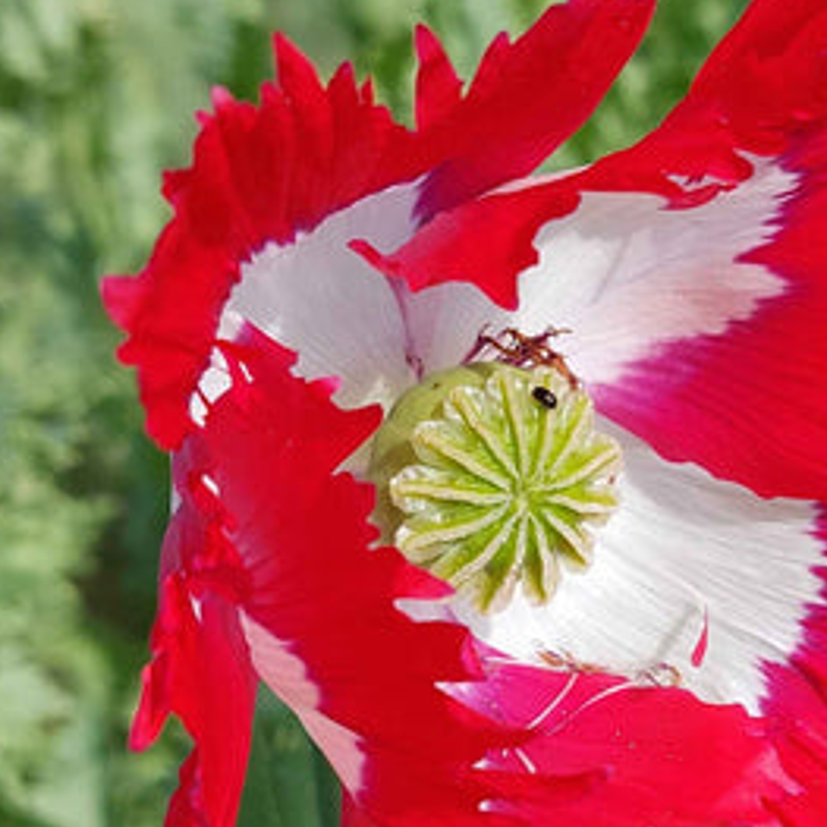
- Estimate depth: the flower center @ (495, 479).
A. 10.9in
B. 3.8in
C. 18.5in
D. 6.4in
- A. 10.9in
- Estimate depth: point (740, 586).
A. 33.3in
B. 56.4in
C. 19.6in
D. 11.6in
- D. 11.6in
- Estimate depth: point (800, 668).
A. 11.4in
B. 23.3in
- A. 11.4in
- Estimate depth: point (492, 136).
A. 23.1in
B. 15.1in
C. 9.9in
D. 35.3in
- C. 9.9in
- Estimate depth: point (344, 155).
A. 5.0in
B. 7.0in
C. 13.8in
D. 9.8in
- D. 9.8in
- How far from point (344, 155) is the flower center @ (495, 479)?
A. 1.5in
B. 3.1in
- A. 1.5in
